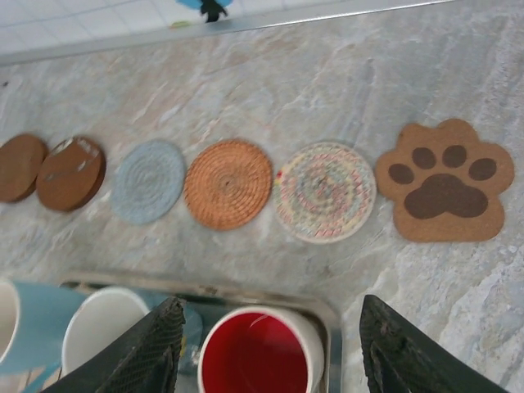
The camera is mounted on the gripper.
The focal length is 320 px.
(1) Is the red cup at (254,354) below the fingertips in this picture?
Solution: Yes.
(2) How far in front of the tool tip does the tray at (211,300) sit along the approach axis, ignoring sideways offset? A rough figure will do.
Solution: Around 18 cm.
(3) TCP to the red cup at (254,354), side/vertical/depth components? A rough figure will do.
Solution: Left: 1 cm; down: 19 cm; forward: 13 cm.
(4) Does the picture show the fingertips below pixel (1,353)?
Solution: No.
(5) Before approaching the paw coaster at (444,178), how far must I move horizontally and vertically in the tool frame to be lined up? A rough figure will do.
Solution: Right: 16 cm; down: 4 cm.
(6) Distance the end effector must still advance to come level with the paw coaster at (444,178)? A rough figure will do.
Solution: Around 21 cm.
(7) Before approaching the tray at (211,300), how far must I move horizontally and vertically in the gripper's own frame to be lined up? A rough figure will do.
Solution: Left: 6 cm; down: 17 cm.
